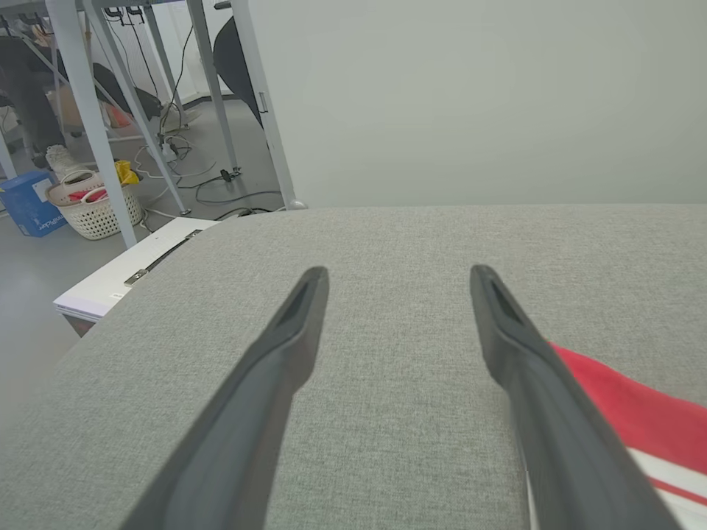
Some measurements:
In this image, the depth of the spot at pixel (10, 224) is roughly 167 centimeters.
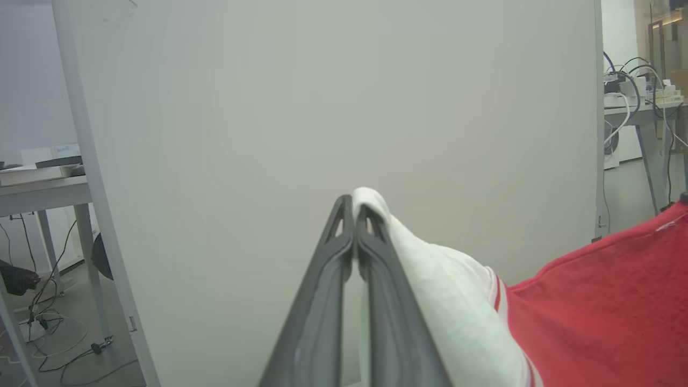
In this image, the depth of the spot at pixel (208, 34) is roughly 50 centimeters.
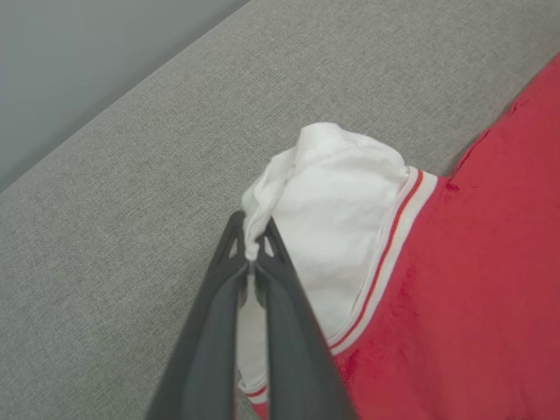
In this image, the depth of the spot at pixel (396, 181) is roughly 17 centimeters.
